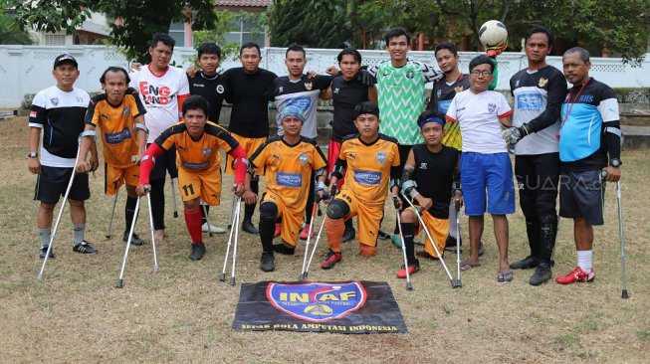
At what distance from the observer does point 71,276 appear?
5.95 m

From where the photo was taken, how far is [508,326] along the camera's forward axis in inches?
196

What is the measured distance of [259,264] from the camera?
6.52 metres

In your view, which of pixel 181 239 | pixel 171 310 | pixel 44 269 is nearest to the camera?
pixel 171 310

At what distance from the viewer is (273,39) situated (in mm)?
26047

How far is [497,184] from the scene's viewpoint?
609 cm

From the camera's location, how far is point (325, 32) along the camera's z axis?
2586cm

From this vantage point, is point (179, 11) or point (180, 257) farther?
point (179, 11)

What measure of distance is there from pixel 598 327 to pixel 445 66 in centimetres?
290

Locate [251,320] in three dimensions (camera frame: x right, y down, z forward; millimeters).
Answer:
(-553, 1042, 4934)

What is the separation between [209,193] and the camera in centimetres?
674

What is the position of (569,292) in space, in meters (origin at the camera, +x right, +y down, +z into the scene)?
(2.14, 0.97, 5.75)

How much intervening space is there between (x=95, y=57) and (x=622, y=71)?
53.6 ft

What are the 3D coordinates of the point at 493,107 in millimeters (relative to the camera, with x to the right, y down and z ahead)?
(1558, -687, 6086)

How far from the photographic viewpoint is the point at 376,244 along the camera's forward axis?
706 cm

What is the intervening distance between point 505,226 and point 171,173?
3687 mm

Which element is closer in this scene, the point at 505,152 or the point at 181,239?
the point at 505,152

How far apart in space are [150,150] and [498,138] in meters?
3.30

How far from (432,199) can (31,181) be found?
7.04 m

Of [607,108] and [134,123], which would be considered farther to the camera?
[134,123]

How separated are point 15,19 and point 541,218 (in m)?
10.4

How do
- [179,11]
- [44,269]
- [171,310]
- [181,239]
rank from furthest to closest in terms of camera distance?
[179,11] → [181,239] → [44,269] → [171,310]

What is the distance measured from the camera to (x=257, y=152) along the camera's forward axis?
6.68m
